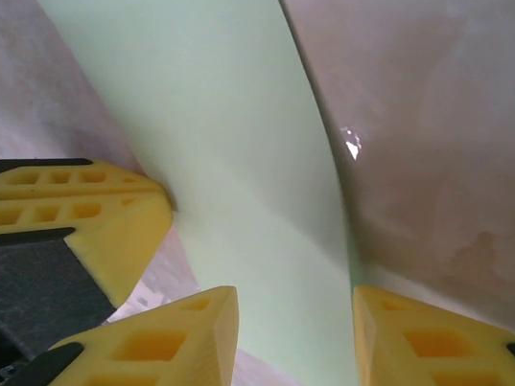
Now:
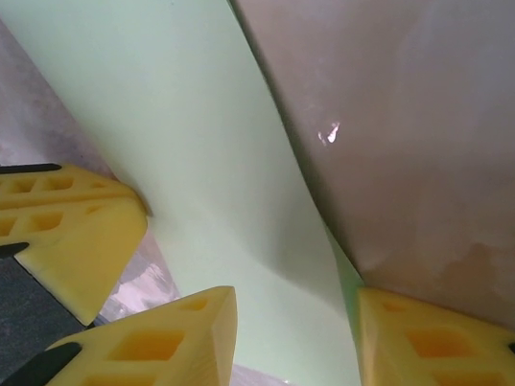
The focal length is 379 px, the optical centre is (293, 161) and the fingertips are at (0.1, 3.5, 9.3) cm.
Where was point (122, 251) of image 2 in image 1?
[152, 240]
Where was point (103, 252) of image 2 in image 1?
[137, 240]
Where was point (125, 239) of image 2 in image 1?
[155, 230]
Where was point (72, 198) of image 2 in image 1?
[107, 191]
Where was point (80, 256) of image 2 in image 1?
[119, 241]
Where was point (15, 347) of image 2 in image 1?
[52, 325]
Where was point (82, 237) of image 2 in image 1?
[122, 224]
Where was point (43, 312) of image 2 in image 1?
[81, 293]
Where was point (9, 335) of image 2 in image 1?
[48, 313]
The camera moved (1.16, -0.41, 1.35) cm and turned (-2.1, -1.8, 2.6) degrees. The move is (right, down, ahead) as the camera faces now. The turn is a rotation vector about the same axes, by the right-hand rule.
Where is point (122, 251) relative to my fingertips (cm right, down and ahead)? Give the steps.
In image 1: (152, 240)
Lens distortion: small
Without the rotation = (152, 240) rotated by (2.1, 1.8, -2.6) degrees = (170, 231)
Shift in x = 170 - 122 = 48 px
Pixels from centre = 170 - 293 = -123 px
Depth = (focal length * move right - pixels from centre * move ahead) / shift = (379 * 1.16 - (-123) * 1.35) / 48 = (439.64 - (-166.05)) / 48 = 605.69 / 48 = 12.6 cm
Right of the camera = (x - centre x) * depth / focal length = (122 - 293) * 12.6 / 379 = -5.7 cm
Down from the camera = (y - centre y) * depth / focal length = (251 - 161) * 12.6 / 379 = 3.0 cm
Offset = (right, down, depth) - fingertips = (-5.7, 3.0, 12.6) - (0.1, 3.5, 9.3) = (-5.8, -0.5, 3.3) cm
If I closed now, would that point be between the fingertips? no
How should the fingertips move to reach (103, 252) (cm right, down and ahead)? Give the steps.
In image 1: (137, 240)
Lens distortion: small
Without the rotation = (137, 240) rotated by (2.1, 1.8, -2.6) degrees = (155, 231)
Shift in x = 155 - 103 = 52 px
Pixels from centre = 155 - 293 = -138 px
Depth = (focal length * move right - pixels from centre * move ahead) / shift = (379 * 1.16 - (-138) * 1.35) / 52 = (439.64 - (-186.3)) / 52 = 625.94 / 52 = 12.0 cm
Right of the camera = (x - centre x) * depth / focal length = (103 - 293) * 12.0 / 379 = -6.0 cm
Down from the camera = (y - centre y) * depth / focal length = (252 - 161) * 12.0 / 379 = 2.9 cm
Offset = (right, down, depth) - fingertips = (-6.0, 2.9, 12.0) - (0.1, 3.5, 9.3) = (-6.1, -0.6, 2.7) cm
If I closed now, would that point be between the fingertips? no
